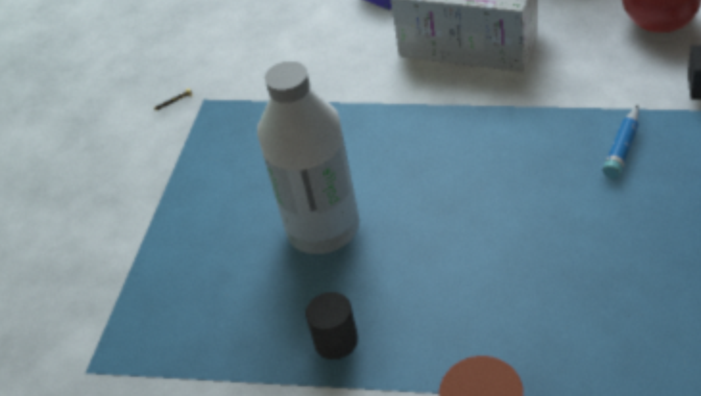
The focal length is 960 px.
Q: How far do you reckon the cylinder at pixel (331, 325) is from the spot at (183, 93)?
Options: 56 centimetres | 92 centimetres | 21 centimetres | 34 centimetres
A: 34 centimetres
Q: How far do you reckon the spot at (642, 10) is from the spot at (317, 300)?
Options: 66 centimetres | 42 centimetres
A: 42 centimetres
Q: How far do you reckon the spot at (446, 175) is from the spot at (385, 95)?
Options: 12 centimetres | 20 centimetres | 8 centimetres
A: 12 centimetres
Q: How far do you reckon the spot at (452, 172) is from the spot at (625, 223)?
Options: 25 centimetres | 9 centimetres | 6 centimetres | 15 centimetres
A: 15 centimetres
